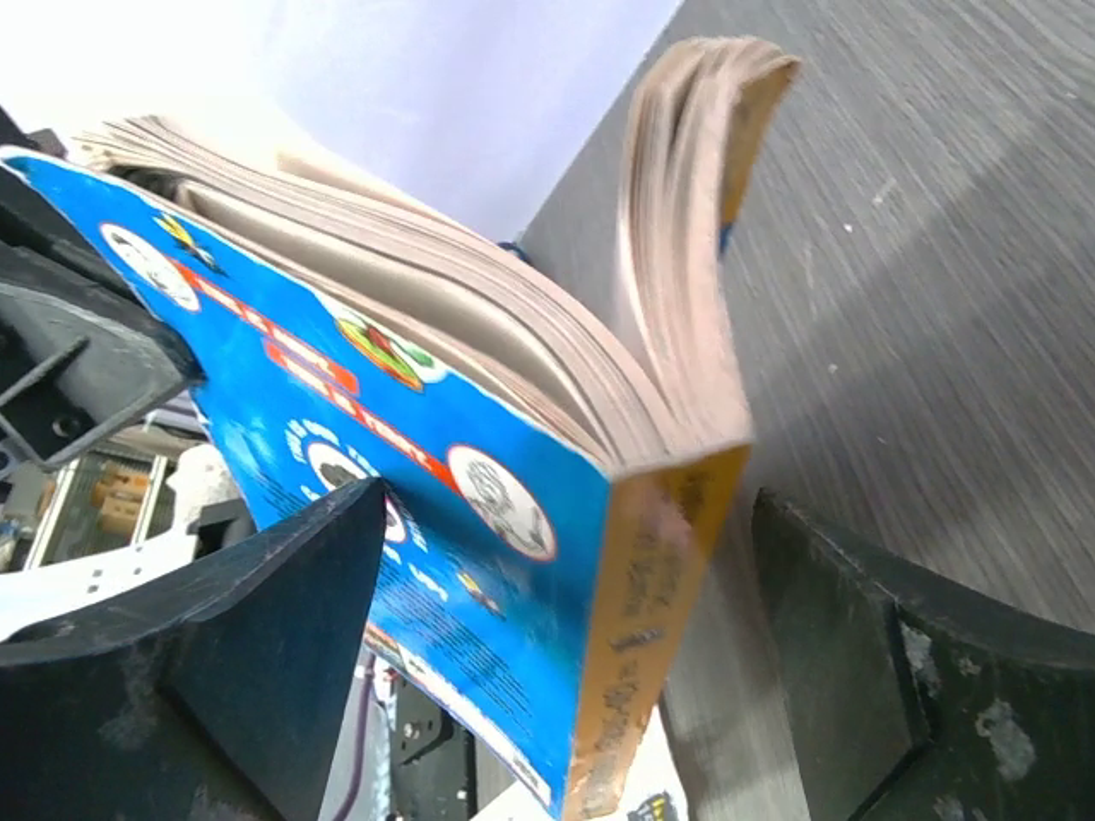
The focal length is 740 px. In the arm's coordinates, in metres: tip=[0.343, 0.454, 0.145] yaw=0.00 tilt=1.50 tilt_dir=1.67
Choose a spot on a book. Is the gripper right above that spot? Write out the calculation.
Book: pixel (406, 360)
Spot straight below the gripper: (563, 496)
Error right in the picture: about 0.026 m (as if seen from straight overhead; perspective puts the point's pixel left of the landing spot)
Error up in the picture: about -0.001 m
Picture right, in the arm's axes = (cos(yaw), sin(yaw)) = (cos(0.00), sin(0.00)) = (1.000, 0.000)
Picture up, in the arm's axes = (-sin(yaw), cos(yaw)) = (0.000, 1.000)
Move = error right * picture right + error up * picture up = 0.026 * (1.000, 0.000) + (-0.001) * (0.000, 1.000) = (0.026, -0.001) m
Target = tip + move = (0.343, 0.454) + (0.026, -0.001) = (0.369, 0.453) m
Length of the move = sqrt(0.026^2 + (-0.001)^2) = 0.026 m
Lined up (within 0.02 m)? 0.026 >= 0.02, so no
